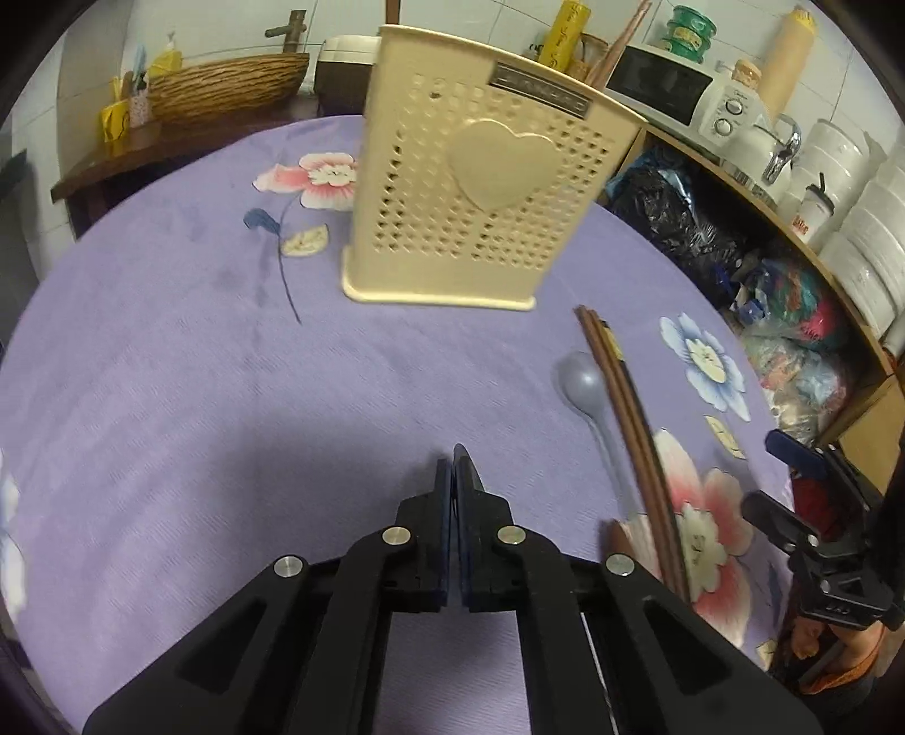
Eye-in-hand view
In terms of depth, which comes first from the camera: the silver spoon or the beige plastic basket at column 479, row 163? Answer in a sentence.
The beige plastic basket is closest.
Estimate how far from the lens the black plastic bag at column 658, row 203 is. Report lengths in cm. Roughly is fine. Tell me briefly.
60 cm, roughly.
